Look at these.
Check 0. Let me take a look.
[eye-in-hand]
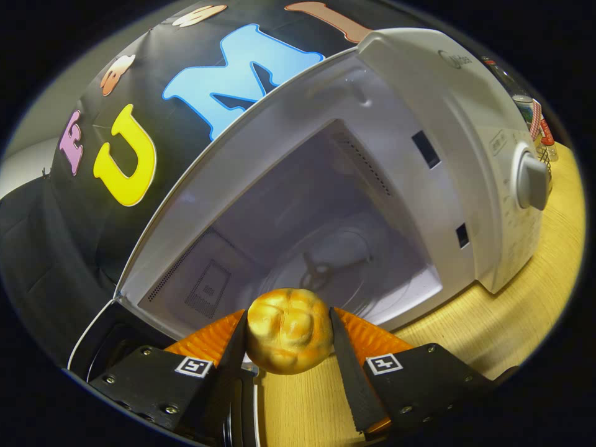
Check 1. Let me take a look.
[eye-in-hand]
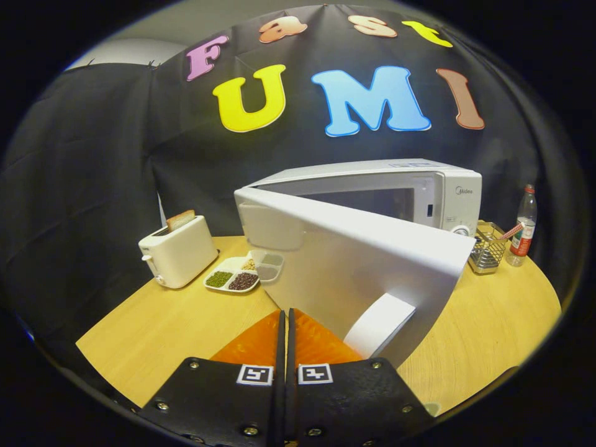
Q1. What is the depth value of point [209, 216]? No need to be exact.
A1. about 79 centimetres

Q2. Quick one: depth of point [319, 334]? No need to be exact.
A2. about 10 centimetres

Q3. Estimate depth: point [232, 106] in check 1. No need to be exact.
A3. about 61 centimetres

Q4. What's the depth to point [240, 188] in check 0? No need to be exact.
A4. about 10 centimetres

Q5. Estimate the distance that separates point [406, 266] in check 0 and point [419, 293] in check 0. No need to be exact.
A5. about 4 centimetres

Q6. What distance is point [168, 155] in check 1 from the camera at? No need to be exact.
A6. about 72 centimetres

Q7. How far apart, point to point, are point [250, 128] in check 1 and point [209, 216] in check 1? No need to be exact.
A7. about 44 centimetres

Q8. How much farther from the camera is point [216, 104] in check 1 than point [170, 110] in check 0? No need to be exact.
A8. 25 centimetres

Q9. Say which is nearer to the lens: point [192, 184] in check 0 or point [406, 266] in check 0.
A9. point [192, 184] in check 0

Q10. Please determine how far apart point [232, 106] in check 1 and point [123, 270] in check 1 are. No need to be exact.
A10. about 88 centimetres

